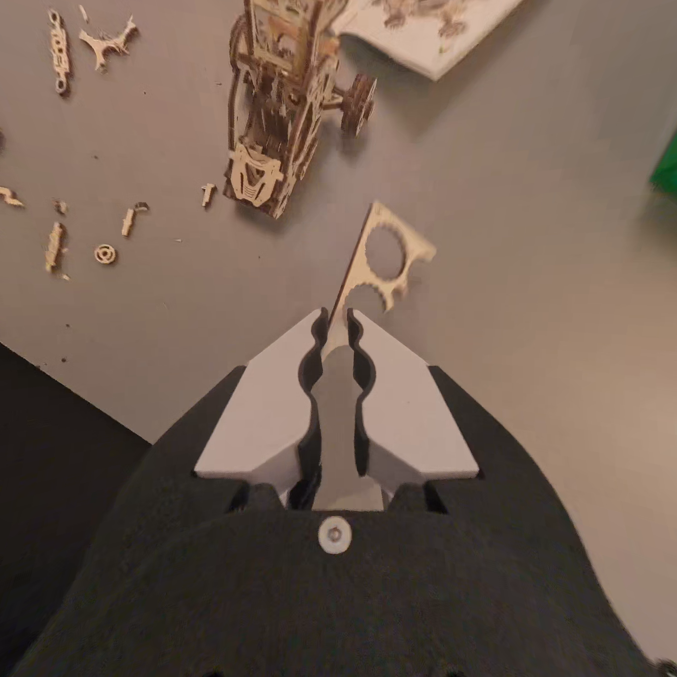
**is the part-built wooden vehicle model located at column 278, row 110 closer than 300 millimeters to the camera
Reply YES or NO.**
YES

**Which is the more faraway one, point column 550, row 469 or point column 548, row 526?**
point column 550, row 469

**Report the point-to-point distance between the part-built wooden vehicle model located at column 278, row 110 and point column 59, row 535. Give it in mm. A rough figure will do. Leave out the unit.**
308

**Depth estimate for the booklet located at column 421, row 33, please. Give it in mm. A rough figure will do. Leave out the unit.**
183

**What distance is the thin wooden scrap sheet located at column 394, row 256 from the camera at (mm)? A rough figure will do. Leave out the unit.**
204

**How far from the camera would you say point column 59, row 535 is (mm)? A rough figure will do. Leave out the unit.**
194

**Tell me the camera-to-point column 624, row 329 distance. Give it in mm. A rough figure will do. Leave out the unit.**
210

